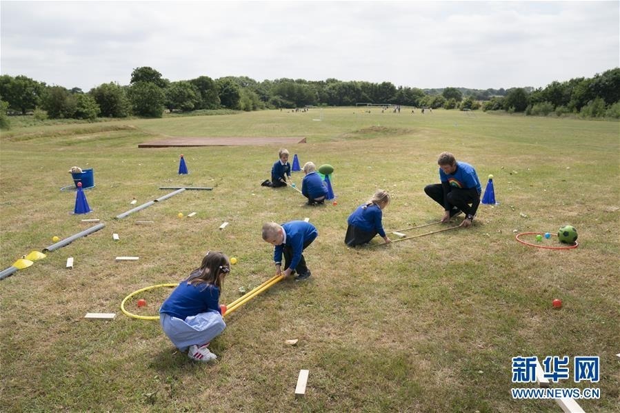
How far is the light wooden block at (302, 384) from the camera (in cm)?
381.9
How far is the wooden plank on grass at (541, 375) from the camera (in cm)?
385.4
